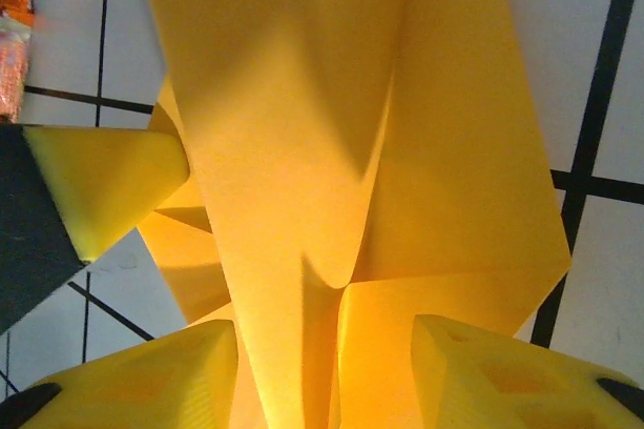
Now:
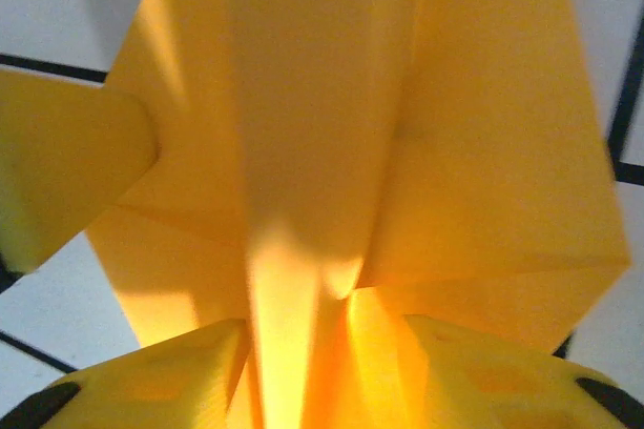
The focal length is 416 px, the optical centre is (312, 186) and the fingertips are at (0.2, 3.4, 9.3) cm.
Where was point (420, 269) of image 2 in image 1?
[405, 267]
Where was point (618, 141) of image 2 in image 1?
[587, 157]
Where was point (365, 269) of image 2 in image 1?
[357, 267]
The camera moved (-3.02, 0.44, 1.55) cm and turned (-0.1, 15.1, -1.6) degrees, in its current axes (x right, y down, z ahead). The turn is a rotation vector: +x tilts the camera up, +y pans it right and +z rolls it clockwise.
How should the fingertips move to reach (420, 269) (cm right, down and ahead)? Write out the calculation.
Same point in image 1: (405, 267)
Lens distortion: small
Without the rotation = (405, 267) rotated by (0.1, -15.1, 1.6) degrees = (292, 265)
Shift in x = 292 - 420 = -128 px
Pixels from centre = 292 - 312 = -20 px
Depth = (focal length × move right - pixels from centre × move ahead) / shift = (416 × (-3.02) - (-20) × 1.55) / (-128) = (-1256.32 - (-31)) / (-128) = -1225.32 / (-128) = 9.6 cm
Right of the camera = (x - centre x) × depth / focal length = (420 - 312) × 9.6 / 416 = 2.5 cm
Down from the camera = (y - centre y) × depth / focal length = (269 - 186) × 9.6 / 416 = 1.9 cm
From the fingertips = (right, down, depth) - fingertips = (2.5, 1.9, 9.6) - (0.2, 3.4, 9.3) = (2.3, -1.5, 0.3) cm
Between the fingers? maybe
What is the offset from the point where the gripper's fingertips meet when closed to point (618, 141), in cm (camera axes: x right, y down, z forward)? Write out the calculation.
Same point in image 1: (587, 157)
Lens distortion: small
Without the rotation = (587, 157) rotated by (0.1, -15.1, 1.6) degrees = (451, 165)
Shift in x = 451 - 618 = -167 px
Pixels from centre = 451 - 312 = 139 px
Depth = (focal length × move right - pixels from centre × move ahead) / shift = (416 × (-3.02) - 139 × 1.55) / (-167) = (-1256.32 - 215.45) / (-167) = -1471.77 / (-167) = 8.8 cm
Right of the camera = (x - centre x) × depth / focal length = (618 - 312) × 8.8 / 416 = 6.5 cm
Down from the camera = (y - centre y) × depth / focal length = (141 - 186) × 8.8 / 416 = -1.0 cm
From the fingertips = (right, down, depth) - fingertips = (6.5, -1.0, 8.8) - (0.2, 3.4, 9.3) = (6.3, -4.4, -0.5) cm
Between the fingers? no
